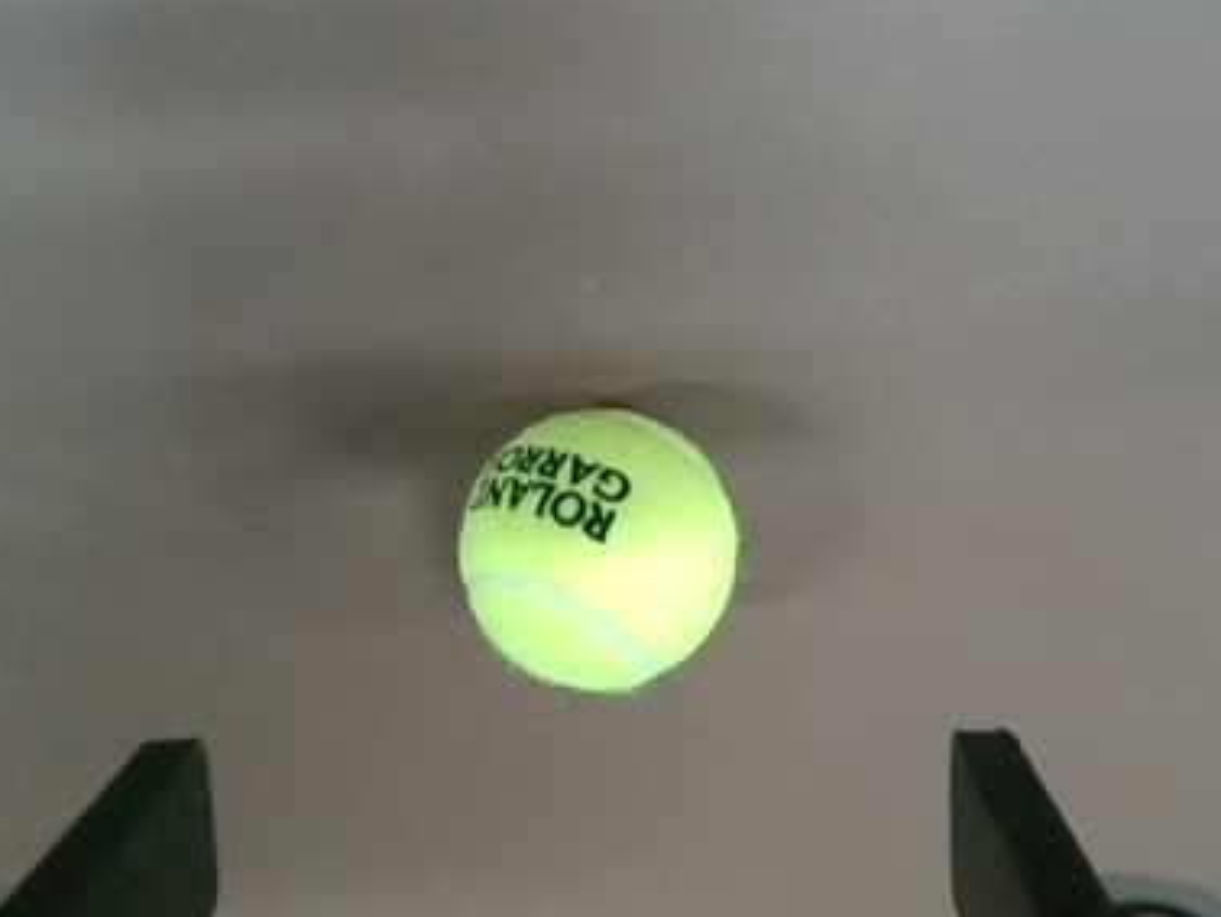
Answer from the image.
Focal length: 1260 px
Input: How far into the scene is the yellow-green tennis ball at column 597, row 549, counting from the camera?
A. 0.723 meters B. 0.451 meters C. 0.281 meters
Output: C
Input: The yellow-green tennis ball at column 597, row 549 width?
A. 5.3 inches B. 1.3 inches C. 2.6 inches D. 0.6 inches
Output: C
